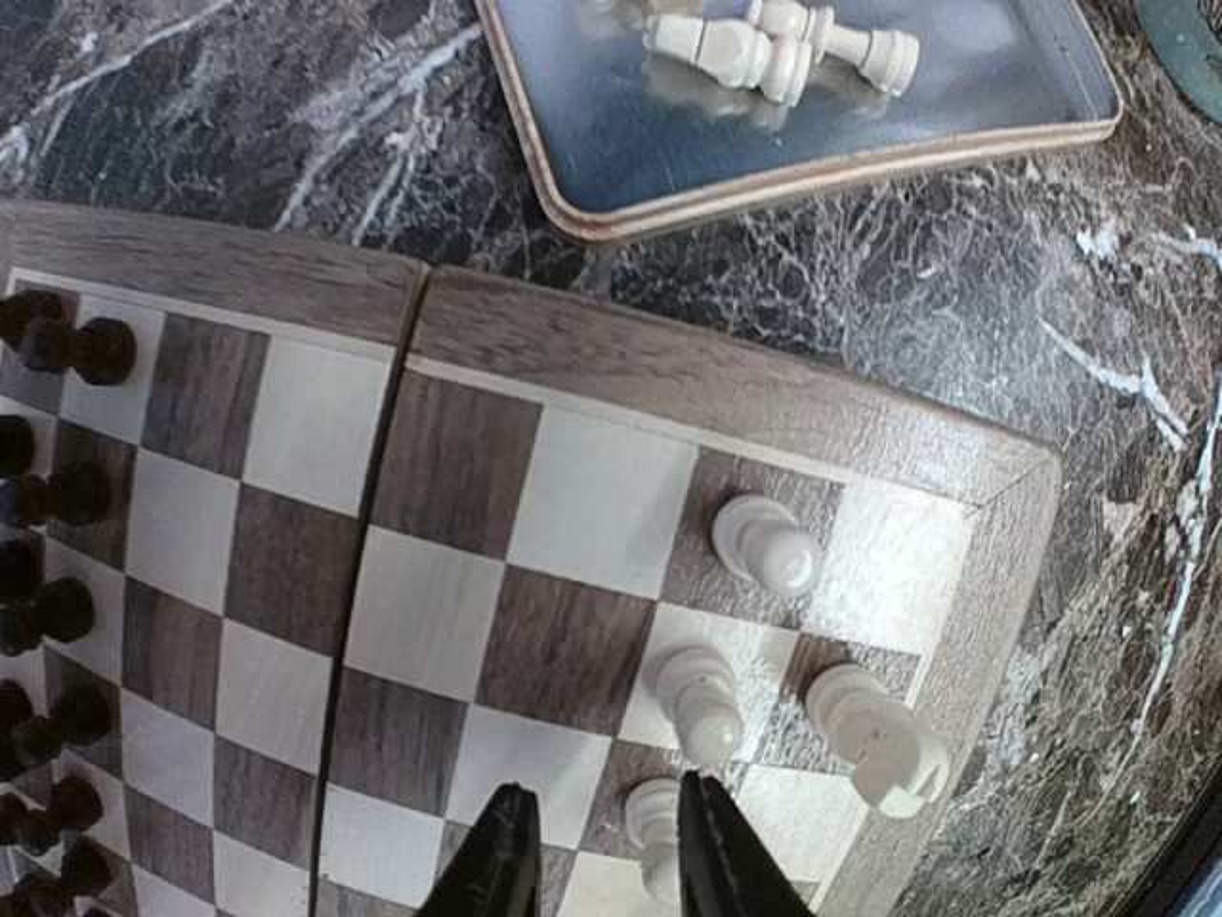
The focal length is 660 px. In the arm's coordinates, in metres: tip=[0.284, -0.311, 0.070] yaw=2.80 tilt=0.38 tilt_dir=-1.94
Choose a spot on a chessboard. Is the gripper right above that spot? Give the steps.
Chessboard: pixel (405, 562)
Going straight down, the gripper lands at: (607, 722)
Error right in the image: about -0.039 m
Error up in the image: about 0.034 m
Image right, in the arm's axes = (cos(yaw), sin(yaw)) = (cos(2.80), sin(2.80)) = (-0.942, 0.335)
Image up, in the arm's axes = (-sin(yaw), cos(yaw)) = (-0.335, -0.942)
Move = error right * image right + error up * image up = -0.039 * (-0.942, 0.335) + 0.034 * (-0.335, -0.942) = (0.025, -0.045) m
New position = tip + move = (0.284, -0.311) + (0.025, -0.045) = (0.309, -0.356) m
Distance to move = sqrt(0.025^2 + (-0.045)^2) = 0.051 m
Lined up (within 0.02 m)? 0.051 >= 0.02, so no
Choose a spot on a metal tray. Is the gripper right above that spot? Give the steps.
Metal tray: pixel (638, 148)
Going straight down, the gripper lands at: (607, 722)
Error right in the image: about 0.010 m
Error up in the image: about 0.124 m
Image right, in the arm's axes = (cos(yaw), sin(yaw)) = (cos(2.80), sin(2.80)) = (-0.942, 0.335)
Image up, in the arm's axes = (-sin(yaw), cos(yaw)) = (-0.335, -0.942)
Move = error right * image right + error up * image up = 0.010 * (-0.942, 0.335) + 0.124 * (-0.335, -0.942) = (-0.051, -0.113) m
New position = tip + move = (0.284, -0.311) + (-0.051, -0.113) = (0.233, -0.424) m
Distance to move = sqrt((-0.051)^2 + (-0.113)^2) = 0.124 m
Lined up (within 0.02 m)? 0.124 >= 0.02, so no
